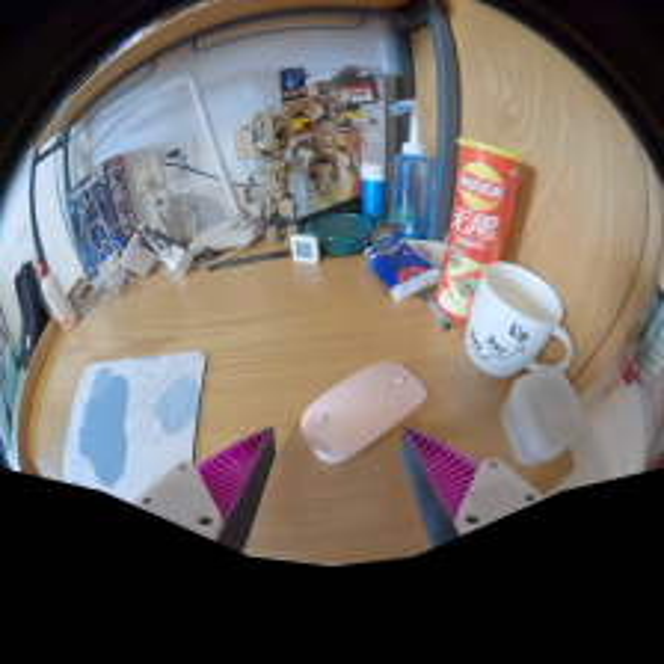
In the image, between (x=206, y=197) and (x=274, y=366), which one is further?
(x=206, y=197)

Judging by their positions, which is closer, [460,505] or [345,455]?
[460,505]

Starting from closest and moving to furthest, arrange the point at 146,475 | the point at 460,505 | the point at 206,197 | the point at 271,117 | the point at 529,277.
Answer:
the point at 460,505 → the point at 146,475 → the point at 529,277 → the point at 271,117 → the point at 206,197

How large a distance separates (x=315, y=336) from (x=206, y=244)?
1.086ft

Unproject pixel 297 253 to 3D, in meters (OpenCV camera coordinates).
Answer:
(-0.056, -0.126, 0.405)

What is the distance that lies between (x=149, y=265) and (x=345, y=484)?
1.785 ft

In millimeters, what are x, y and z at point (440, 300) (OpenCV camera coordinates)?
(134, -38, 304)

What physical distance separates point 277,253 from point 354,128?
28.6 cm

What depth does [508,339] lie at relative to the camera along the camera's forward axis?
7.61 inches

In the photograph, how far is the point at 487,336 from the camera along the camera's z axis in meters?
0.215

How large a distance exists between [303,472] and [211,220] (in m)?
0.573

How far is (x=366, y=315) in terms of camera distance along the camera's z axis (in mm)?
315

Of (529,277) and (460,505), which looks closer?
(460,505)

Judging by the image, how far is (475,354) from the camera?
0.242 metres

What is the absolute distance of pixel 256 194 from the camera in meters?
0.491

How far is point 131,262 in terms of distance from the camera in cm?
39.8

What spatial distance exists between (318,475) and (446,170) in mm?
432

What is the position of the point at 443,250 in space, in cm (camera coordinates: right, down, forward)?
(18.4, -13.5, 39.1)

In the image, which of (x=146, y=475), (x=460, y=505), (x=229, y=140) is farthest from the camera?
(x=229, y=140)

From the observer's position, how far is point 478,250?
226mm

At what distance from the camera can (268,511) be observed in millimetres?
163

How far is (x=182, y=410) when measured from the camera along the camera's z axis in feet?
0.746

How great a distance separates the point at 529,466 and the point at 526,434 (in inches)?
1.90
